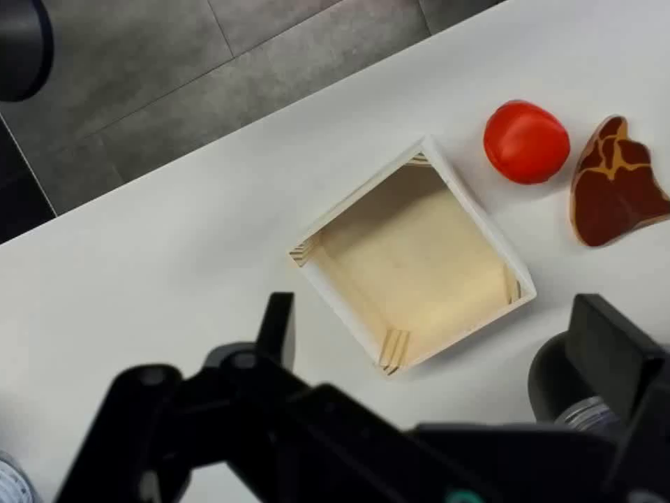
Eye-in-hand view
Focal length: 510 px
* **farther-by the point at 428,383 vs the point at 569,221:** 73 mm
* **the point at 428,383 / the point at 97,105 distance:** 1132 mm
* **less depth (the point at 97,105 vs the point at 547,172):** the point at 547,172
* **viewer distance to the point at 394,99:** 391 mm
